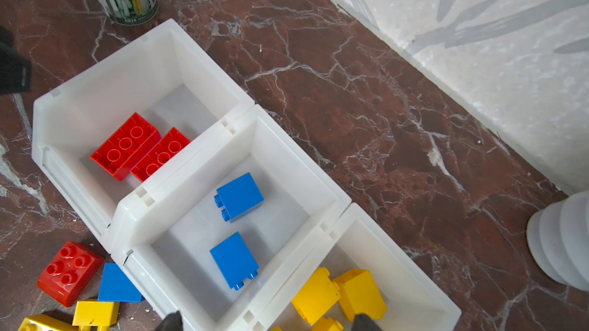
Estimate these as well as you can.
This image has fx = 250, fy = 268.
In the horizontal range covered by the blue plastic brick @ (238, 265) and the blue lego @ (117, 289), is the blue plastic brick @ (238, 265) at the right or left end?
Right.

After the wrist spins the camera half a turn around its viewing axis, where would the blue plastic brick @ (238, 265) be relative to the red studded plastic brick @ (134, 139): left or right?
Left.

